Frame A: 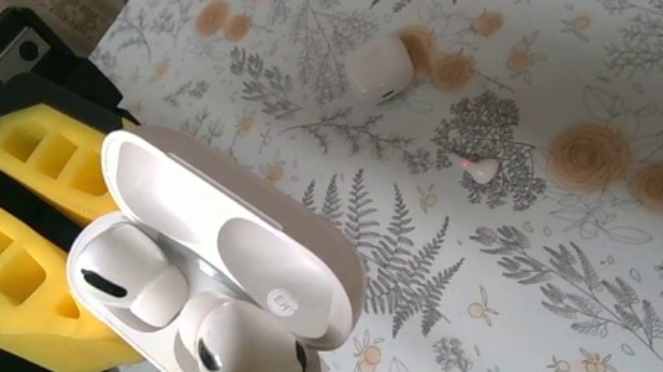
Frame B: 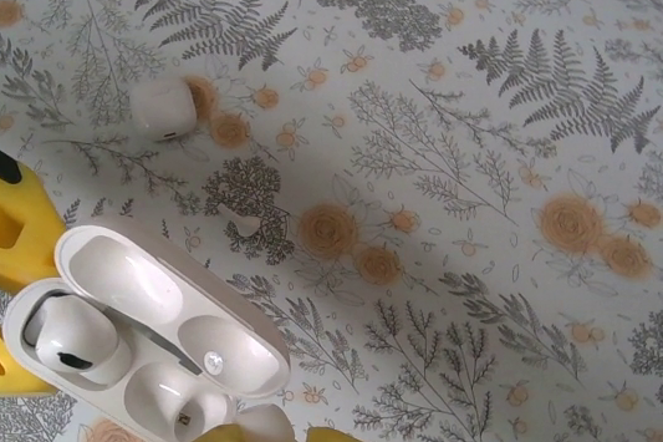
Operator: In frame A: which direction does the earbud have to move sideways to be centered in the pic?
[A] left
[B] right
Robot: B
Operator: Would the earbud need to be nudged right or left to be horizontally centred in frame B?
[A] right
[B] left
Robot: A
